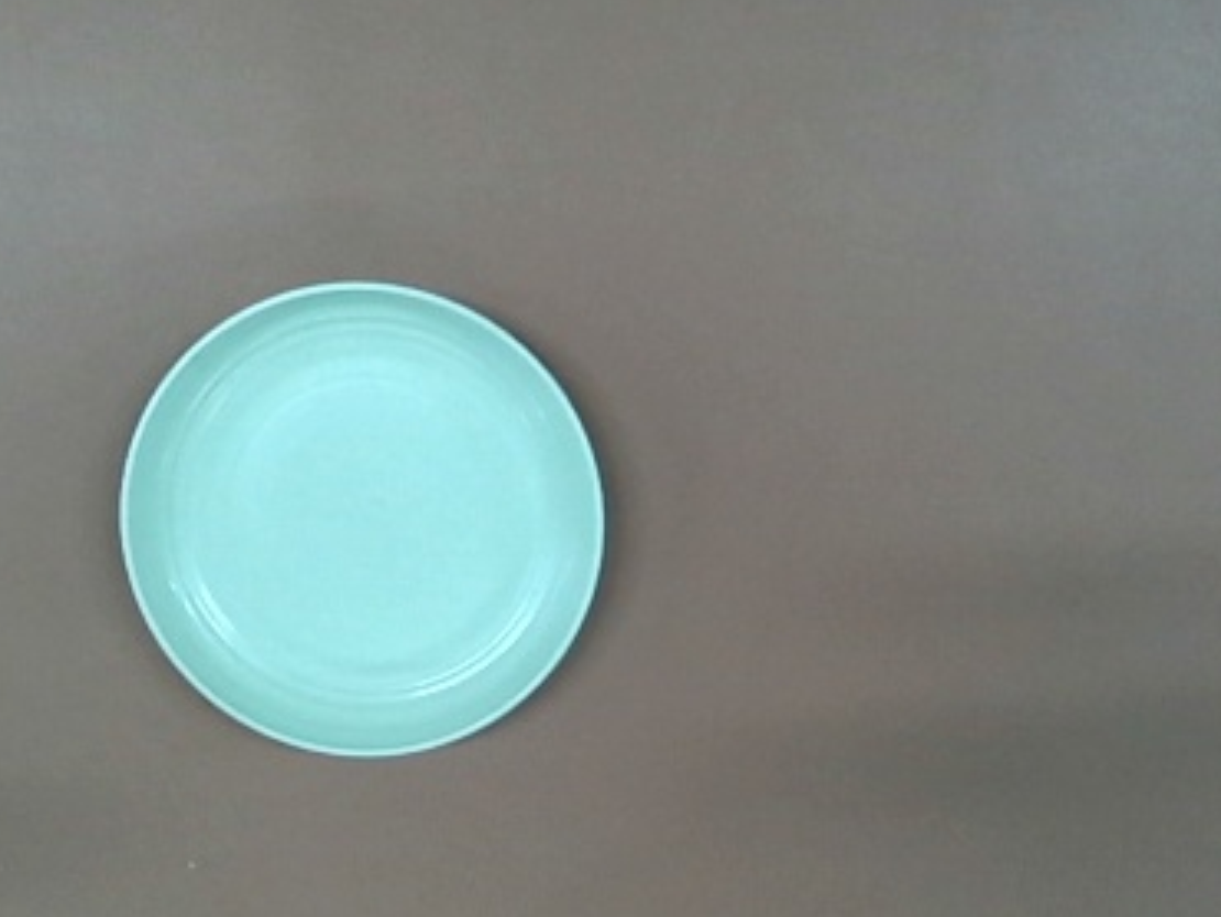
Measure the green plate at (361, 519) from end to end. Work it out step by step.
Actual size ≈ 20.1 cm
Endpoints: (120, 521), (605, 521)
Apparent size = 605 − 120 = 485 px
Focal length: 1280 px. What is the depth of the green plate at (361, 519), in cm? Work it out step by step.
Depth = focal length × actual size / apparent size = 1280 × 20.1 / 485 = 53.0 cm
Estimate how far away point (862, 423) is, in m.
0.55
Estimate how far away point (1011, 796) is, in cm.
57.4
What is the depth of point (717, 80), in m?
0.52
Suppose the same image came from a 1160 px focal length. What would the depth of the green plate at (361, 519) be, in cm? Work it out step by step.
Depth = focal length × actual size / apparent size = 1160 × 20.1 / 485 = 48.1 cm
